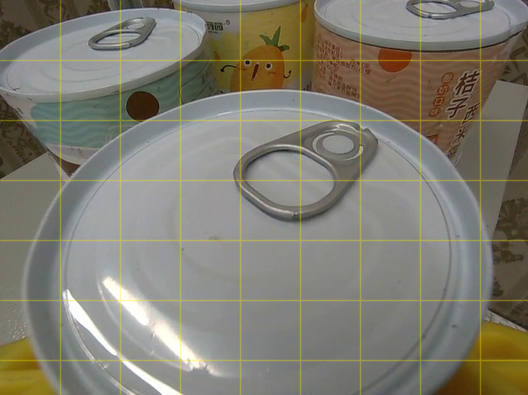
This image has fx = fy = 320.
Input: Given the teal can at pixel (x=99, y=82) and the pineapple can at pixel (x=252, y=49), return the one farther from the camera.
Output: the pineapple can
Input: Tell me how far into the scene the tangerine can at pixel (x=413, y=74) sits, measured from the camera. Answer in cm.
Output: 10.4 centimeters
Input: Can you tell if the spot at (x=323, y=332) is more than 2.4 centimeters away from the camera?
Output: yes
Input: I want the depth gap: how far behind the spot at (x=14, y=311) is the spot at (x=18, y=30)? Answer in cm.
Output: 34.0 centimeters
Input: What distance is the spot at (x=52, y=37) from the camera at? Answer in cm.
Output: 12.6 centimeters
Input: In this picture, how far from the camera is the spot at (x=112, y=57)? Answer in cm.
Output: 11.0 centimeters
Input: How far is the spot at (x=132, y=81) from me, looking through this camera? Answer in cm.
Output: 9.2 centimeters
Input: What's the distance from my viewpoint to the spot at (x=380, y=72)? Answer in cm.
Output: 10.7 centimeters
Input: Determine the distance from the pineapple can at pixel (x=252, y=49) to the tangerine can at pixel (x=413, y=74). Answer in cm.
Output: 7.5 centimeters
